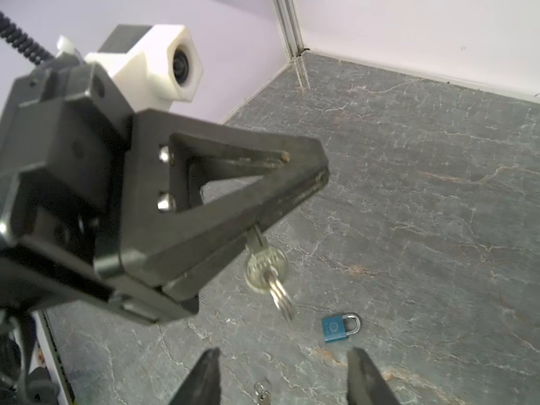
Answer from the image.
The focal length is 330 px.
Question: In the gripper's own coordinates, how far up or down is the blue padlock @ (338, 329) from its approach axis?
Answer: down: 8.3 in

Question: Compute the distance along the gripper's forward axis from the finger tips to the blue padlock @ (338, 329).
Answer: 7.6 in

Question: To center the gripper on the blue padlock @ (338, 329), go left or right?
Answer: right

